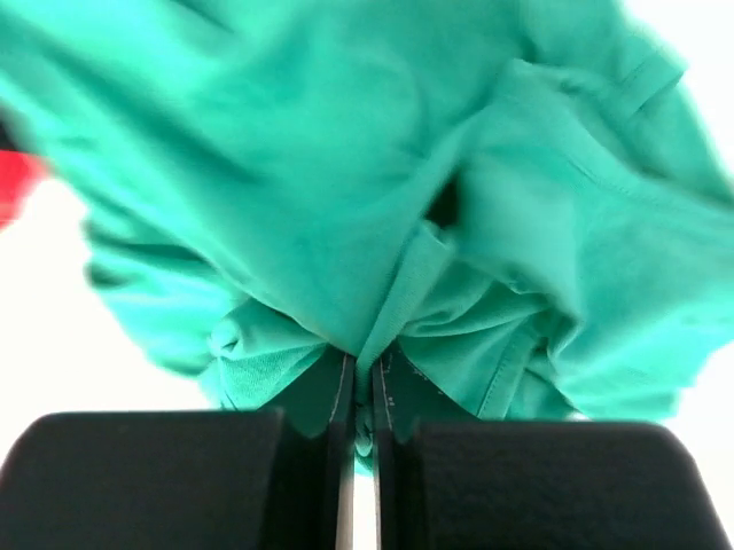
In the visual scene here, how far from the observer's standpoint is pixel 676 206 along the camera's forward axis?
0.511 feet

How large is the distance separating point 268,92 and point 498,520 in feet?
0.461

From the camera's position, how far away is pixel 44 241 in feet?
0.906

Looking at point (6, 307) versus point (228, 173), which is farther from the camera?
point (6, 307)

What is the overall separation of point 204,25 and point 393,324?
11.0cm

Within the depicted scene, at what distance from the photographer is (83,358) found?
0.967 ft

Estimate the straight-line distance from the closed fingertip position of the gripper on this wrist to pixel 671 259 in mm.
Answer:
112

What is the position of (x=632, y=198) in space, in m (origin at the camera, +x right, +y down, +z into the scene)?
(0.093, -0.029, 0.157)

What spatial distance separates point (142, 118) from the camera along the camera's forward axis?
14.8 centimetres

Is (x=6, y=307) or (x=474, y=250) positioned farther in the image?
(x=6, y=307)

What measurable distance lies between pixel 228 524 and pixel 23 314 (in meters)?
0.350

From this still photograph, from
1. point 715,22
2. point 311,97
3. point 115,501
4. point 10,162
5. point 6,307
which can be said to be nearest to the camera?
point 115,501

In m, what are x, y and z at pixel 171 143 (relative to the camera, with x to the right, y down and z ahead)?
(-0.066, -0.046, 0.148)

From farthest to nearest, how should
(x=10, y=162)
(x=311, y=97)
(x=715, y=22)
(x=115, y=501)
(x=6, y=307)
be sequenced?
(x=6, y=307)
(x=10, y=162)
(x=715, y=22)
(x=311, y=97)
(x=115, y=501)

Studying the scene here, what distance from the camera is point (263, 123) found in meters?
0.143

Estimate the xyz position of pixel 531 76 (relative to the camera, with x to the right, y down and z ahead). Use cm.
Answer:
(5.6, -7.0, 15.2)

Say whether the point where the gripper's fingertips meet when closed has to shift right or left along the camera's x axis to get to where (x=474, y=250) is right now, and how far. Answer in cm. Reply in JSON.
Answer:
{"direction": "right", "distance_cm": 3.6}

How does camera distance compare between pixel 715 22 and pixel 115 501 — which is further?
pixel 715 22

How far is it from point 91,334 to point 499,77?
282mm

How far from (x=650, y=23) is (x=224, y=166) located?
0.540 ft

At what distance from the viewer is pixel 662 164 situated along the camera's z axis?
0.159m

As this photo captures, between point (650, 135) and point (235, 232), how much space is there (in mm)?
149

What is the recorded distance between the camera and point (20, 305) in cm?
29.7

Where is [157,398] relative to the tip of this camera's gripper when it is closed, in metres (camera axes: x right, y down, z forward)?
(-0.132, 0.057, 0.132)

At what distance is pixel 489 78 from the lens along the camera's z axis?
0.154 meters

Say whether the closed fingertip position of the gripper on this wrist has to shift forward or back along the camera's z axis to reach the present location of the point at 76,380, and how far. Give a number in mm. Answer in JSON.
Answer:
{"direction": "forward", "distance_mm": 152}

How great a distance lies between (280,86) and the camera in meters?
0.141
